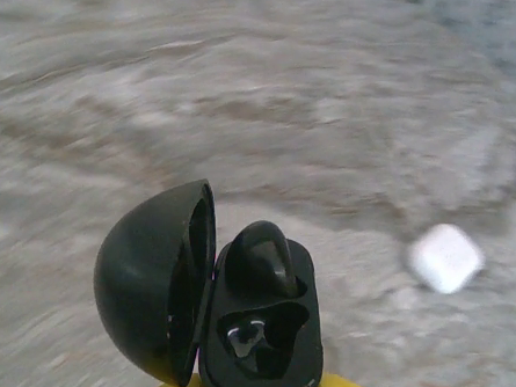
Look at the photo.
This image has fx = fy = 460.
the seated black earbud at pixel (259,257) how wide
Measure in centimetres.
1.3 centimeters
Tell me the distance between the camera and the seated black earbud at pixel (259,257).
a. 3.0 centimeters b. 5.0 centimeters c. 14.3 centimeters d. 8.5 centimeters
d
